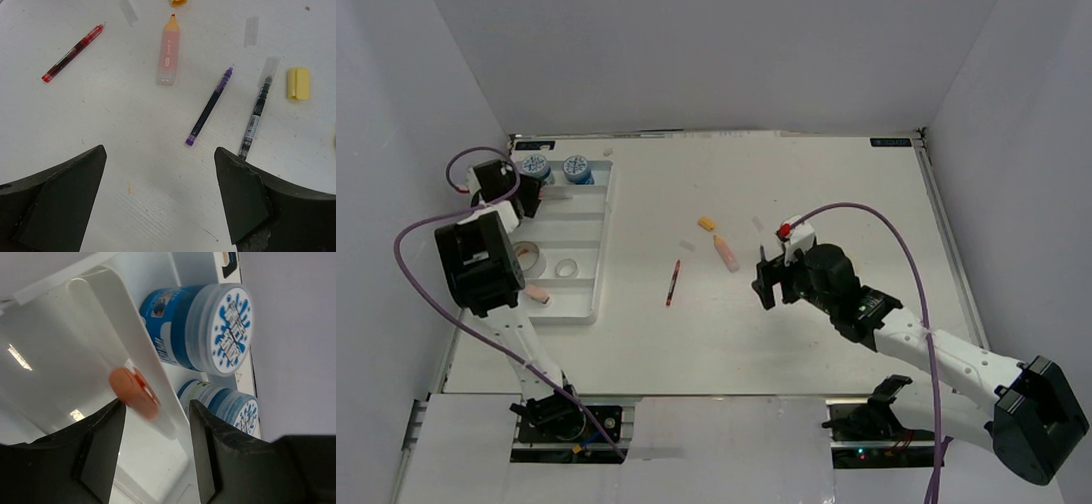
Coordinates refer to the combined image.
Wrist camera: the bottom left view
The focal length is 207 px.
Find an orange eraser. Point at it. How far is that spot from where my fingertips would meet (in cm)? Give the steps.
Where the fingertips would meet: pixel (156, 403), depth ≈ 14.9 cm
Orange eraser: pixel (134, 394), depth ≈ 13.0 cm
Ahead = object depth - fingertip depth = 13.0 - 14.9 = -1.9 cm
Right of the fingertips ≈ -1.3 cm
Down from the fingertips ≈ -0.8 cm
Distance = √(ahead² + right² + down²) = √((-1.9)² + (-1.3)² + (-0.8)²) = 2.4 cm
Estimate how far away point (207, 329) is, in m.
0.123
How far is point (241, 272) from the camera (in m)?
0.295
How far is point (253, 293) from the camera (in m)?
0.306
